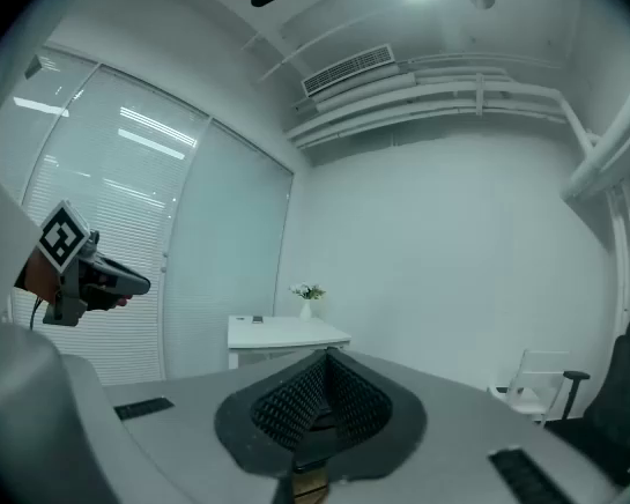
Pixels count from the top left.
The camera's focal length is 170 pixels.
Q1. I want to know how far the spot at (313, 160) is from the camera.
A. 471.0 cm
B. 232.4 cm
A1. B. 232.4 cm

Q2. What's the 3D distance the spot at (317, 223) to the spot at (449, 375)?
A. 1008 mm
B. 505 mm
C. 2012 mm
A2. C. 2012 mm

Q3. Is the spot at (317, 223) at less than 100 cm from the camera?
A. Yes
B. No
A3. B. No

